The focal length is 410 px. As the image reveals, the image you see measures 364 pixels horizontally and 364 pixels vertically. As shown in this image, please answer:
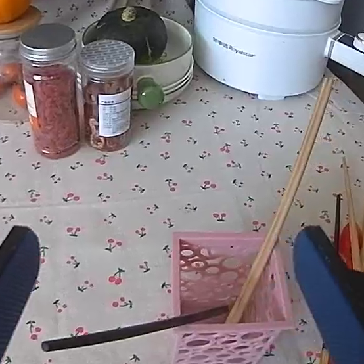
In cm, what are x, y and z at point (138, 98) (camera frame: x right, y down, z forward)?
(-4.9, -9.4, 44.9)

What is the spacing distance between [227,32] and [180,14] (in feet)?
0.941

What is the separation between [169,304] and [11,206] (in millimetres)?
190

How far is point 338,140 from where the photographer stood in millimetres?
520

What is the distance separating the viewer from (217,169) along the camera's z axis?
0.466 m

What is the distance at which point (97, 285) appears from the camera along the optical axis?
35.0 cm

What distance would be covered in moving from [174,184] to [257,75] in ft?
0.674

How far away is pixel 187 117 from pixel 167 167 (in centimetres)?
9.7

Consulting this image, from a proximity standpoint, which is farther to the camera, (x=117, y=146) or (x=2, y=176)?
(x=117, y=146)

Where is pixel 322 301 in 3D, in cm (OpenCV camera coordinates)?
(3.7, 3.3, 10.1)

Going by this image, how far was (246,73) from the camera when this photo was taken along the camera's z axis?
535mm

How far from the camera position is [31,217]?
0.389 meters

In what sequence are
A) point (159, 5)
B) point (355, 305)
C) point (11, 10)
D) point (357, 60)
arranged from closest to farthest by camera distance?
point (355, 305) → point (11, 10) → point (357, 60) → point (159, 5)

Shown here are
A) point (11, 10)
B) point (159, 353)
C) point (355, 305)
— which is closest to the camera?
point (355, 305)

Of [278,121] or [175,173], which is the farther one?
[278,121]

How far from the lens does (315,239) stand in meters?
0.114

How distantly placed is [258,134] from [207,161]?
0.089 meters

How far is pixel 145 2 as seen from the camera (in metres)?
0.712

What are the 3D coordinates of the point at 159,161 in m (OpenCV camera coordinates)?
(-0.025, -0.024, 0.464)

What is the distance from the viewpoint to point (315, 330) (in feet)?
1.090

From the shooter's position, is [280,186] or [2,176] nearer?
[2,176]

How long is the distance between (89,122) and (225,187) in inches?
6.67

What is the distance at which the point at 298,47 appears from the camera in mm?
495
